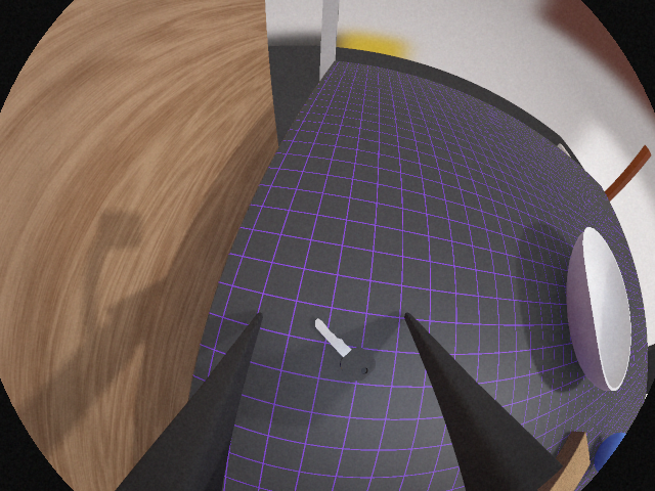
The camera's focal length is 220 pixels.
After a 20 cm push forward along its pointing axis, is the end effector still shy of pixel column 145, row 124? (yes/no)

no

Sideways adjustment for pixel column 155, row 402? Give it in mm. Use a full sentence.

The side offset from the fingertips to pixel column 155, row 402 works out to 287 mm left.

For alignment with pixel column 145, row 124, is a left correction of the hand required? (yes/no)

yes

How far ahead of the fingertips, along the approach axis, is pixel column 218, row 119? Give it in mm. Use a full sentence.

In the gripper's forward direction, the gap from the tips to pixel column 218, row 119 measures 268 mm.

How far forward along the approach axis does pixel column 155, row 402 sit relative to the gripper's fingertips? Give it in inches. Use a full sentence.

Depth-wise, along the approach, pixel column 155, row 402 lies in front of the fingers by 0.6 in.

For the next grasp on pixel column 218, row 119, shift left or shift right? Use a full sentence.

The lateral correction needed for pixel column 218, row 119 is to the left.

